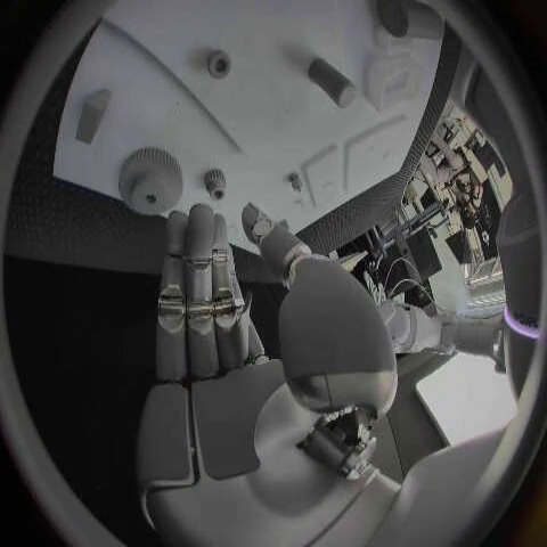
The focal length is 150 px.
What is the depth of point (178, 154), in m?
0.104
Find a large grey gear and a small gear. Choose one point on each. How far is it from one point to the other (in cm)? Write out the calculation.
Large grey gear: pixel (146, 178), depth ≈ 9.1 cm
Small gear: pixel (214, 181), depth ≈ 13.2 cm
Gap across the image ≈ 4.8 cm
Depth gap = 13.2 - 9.1 = 4.1 cm
Total distance = sqrt(gap across the image^2 + depth gap^2) = sqrt(4.8^2 + 4.1^2) = 6.3 cm
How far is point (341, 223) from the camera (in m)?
0.417
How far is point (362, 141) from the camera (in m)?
0.153
